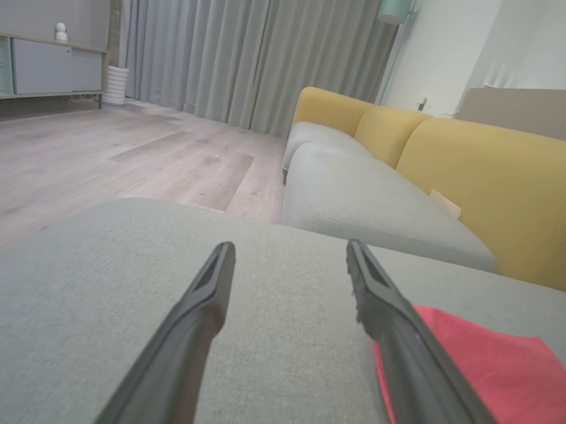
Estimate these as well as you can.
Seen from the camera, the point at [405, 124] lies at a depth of 1.74 meters.
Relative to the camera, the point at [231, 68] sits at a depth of 3.54 meters.
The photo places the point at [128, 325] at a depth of 0.25 meters.
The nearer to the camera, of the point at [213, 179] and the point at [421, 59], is the point at [213, 179].
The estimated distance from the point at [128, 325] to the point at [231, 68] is 3.80 meters.
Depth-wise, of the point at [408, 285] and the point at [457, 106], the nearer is the point at [408, 285].
